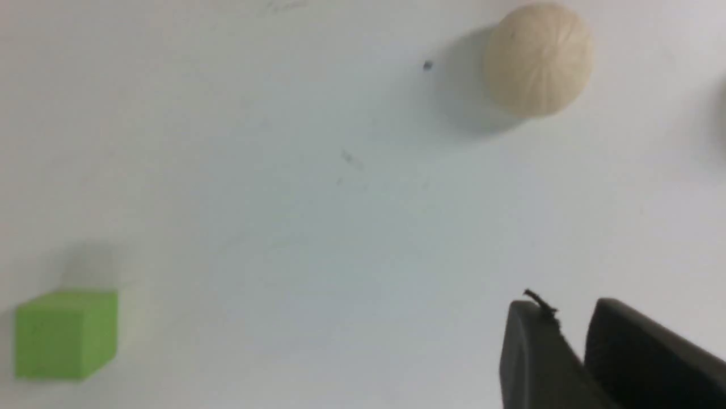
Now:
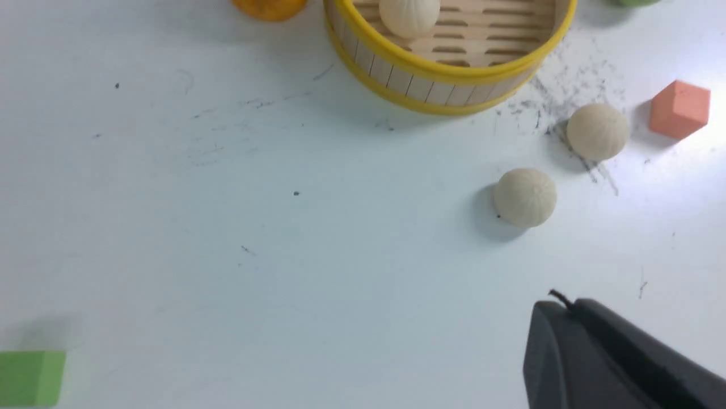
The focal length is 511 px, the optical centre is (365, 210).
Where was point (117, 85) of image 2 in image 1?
out of view
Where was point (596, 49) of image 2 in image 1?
out of view
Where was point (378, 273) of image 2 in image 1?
[543, 205]
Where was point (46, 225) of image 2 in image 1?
[69, 112]
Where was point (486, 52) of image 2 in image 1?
out of view
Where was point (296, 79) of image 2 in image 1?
out of view
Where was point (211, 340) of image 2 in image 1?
[302, 285]
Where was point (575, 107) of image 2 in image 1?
out of view
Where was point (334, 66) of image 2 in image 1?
out of view
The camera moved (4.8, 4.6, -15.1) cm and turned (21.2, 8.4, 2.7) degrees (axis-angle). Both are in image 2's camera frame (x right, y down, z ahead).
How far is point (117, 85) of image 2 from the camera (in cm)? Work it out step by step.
Match in image 1: out of view, so can't triangulate
Depth by eye ≈ 45.1 cm
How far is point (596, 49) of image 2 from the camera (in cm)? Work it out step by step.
Match in image 1: out of view, so can't triangulate
Depth by eye ≈ 51.5 cm
